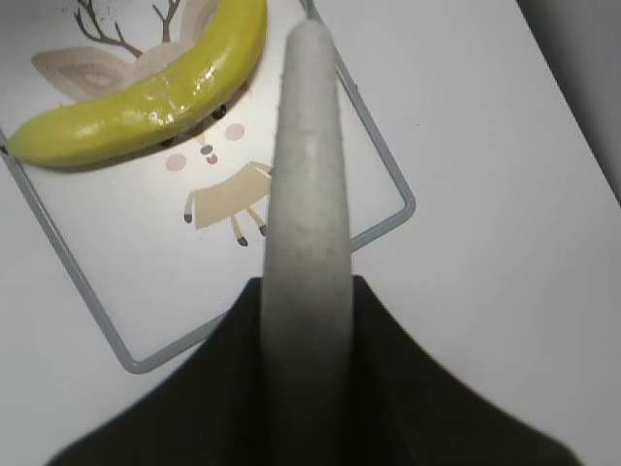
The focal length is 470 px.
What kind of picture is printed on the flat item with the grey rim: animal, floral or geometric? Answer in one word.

Animal

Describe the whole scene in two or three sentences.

A pale board or tray with a grey rim and a cartoon animal printed on it lies on a plain light surface. A yellow banana-shaped object rests across its upper left part. A blurry grey elongated object, close to the camera, rises from the dark shape at the bottom and covers part of the view.

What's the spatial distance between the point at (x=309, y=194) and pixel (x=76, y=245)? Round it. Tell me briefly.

About 27cm apart.

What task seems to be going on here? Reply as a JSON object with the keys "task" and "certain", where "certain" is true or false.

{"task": "handling a banana-shaped object on a printed board or tray", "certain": false}

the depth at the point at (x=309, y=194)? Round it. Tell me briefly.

The depth is 9cm.

